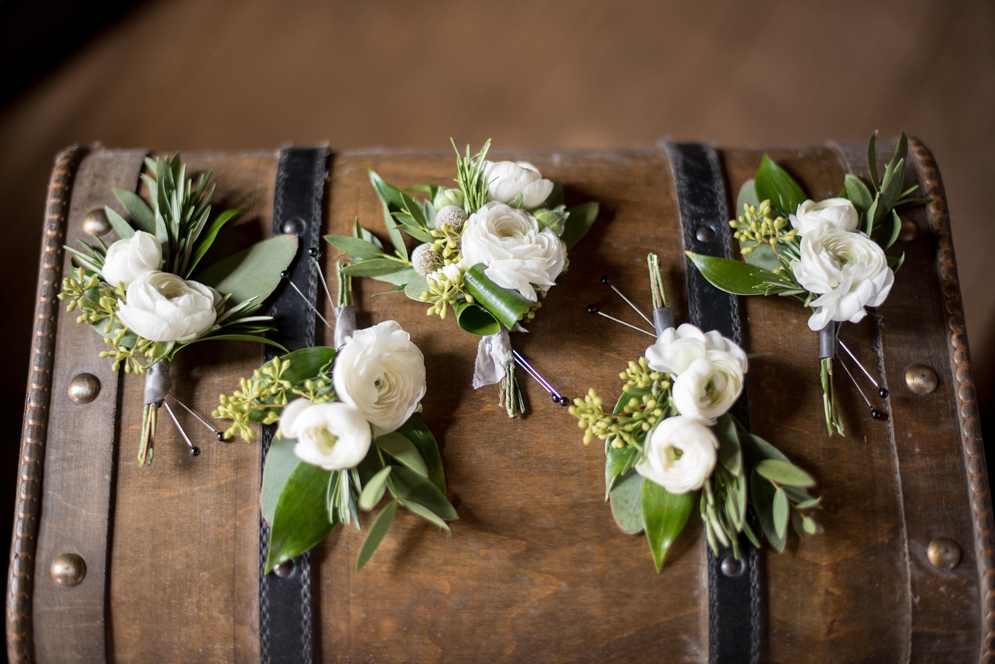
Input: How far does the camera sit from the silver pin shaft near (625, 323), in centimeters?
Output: Around 35 centimeters
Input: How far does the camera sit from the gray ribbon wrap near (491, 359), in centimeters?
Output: Around 34 centimeters
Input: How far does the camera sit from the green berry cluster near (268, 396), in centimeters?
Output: Around 33 centimeters
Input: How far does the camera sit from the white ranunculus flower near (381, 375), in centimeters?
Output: Around 32 centimeters
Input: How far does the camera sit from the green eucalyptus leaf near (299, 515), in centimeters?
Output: Around 32 centimeters
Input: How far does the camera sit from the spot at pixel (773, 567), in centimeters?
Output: Around 33 centimeters
